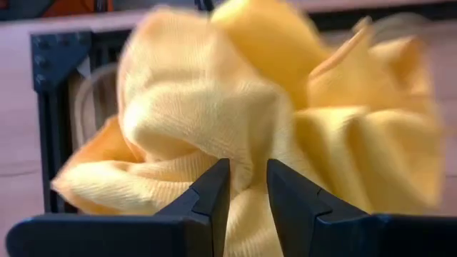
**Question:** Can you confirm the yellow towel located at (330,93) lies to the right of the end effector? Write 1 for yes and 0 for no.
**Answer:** 1

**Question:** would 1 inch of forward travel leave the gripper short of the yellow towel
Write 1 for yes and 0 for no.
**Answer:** 1

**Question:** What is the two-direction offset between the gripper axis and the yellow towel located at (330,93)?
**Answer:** right by 5.8 cm; up by 2.6 cm

